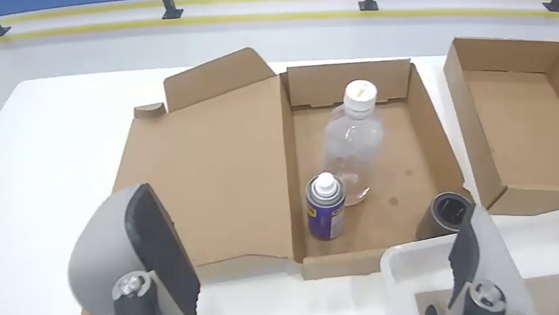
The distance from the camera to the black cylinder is 35 centimetres.
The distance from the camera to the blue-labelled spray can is 34 centimetres.
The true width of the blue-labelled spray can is 4 centimetres.
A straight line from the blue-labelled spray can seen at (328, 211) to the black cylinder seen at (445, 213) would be 14 centimetres long.
